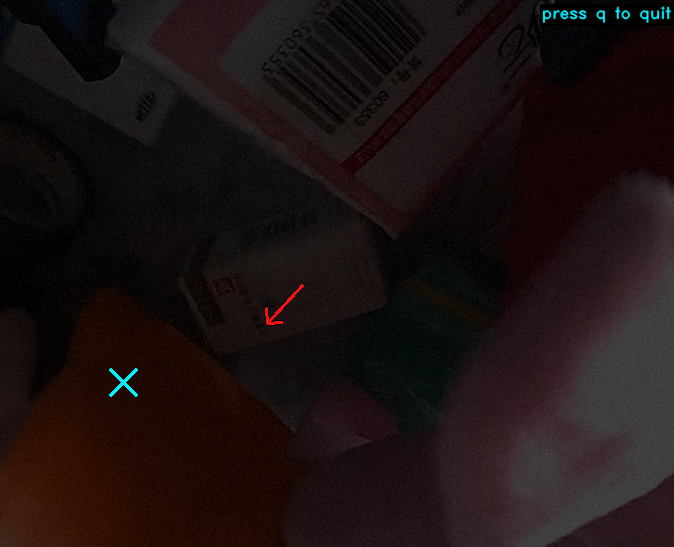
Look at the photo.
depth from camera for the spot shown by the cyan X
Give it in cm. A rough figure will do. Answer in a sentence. The spot shown by the cyan X sits about 12 cm away.
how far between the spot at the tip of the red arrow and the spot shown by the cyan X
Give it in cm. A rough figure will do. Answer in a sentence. I get 5 cm.
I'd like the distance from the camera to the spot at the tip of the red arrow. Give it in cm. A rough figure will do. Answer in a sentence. The camera is 16 cm from the spot at the tip of the red arrow.
